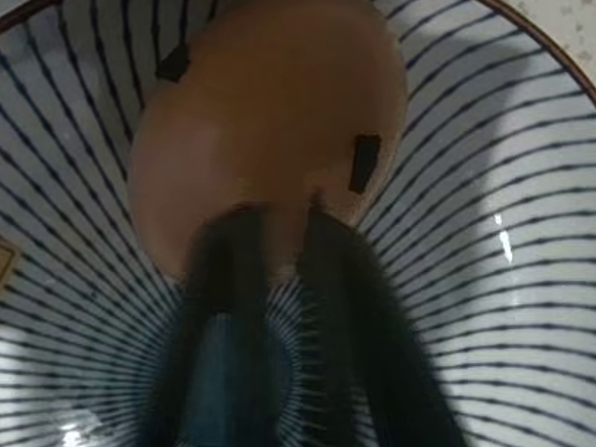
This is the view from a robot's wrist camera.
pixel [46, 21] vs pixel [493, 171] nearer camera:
pixel [46, 21]
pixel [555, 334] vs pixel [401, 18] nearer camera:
pixel [401, 18]
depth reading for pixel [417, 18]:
19.0 cm
